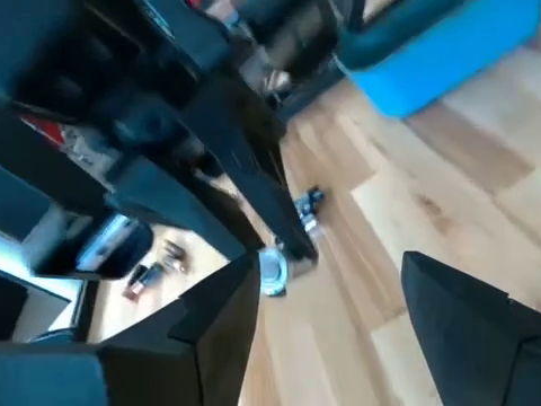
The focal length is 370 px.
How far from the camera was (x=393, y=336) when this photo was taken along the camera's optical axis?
25.7 cm

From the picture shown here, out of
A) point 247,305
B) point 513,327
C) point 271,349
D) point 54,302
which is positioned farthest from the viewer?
point 54,302

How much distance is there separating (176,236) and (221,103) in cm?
42.0

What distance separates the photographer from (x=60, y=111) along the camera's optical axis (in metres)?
0.15

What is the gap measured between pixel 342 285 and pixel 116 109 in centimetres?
22.5

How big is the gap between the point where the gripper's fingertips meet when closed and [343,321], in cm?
20.1

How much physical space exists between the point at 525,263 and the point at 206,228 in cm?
21.4

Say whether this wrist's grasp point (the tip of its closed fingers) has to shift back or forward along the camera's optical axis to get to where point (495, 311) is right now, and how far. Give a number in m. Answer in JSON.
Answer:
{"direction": "back", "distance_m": 0.043}

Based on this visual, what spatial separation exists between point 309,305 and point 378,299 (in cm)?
6.5

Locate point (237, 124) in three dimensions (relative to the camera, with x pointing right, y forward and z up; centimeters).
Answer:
(-1.3, 14.8, 3.1)

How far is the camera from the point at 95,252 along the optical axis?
0.617ft

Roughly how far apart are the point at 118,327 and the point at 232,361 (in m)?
0.47

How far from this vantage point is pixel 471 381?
2.69 inches

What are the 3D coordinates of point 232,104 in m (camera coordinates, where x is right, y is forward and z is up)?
(-0.015, 0.149, 0.040)

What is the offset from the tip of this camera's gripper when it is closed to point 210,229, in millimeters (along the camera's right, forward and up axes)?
(-44, 42, 9)

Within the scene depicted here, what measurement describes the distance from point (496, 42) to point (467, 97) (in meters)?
0.06

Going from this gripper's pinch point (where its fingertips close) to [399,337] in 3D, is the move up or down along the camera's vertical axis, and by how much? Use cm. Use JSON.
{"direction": "down", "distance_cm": 7.7}

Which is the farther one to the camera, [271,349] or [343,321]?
[271,349]

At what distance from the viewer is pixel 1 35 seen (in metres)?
0.12

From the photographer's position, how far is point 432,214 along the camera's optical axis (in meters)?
0.29

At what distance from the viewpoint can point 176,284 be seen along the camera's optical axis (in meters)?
0.47

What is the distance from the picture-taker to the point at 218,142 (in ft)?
0.49

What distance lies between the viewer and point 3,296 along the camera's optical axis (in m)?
3.18

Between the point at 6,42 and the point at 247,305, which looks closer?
the point at 247,305

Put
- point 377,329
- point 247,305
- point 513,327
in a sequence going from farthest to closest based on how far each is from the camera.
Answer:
point 377,329 → point 247,305 → point 513,327

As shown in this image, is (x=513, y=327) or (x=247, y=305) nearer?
(x=513, y=327)

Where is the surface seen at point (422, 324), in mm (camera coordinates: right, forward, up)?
(39, 90, -31)
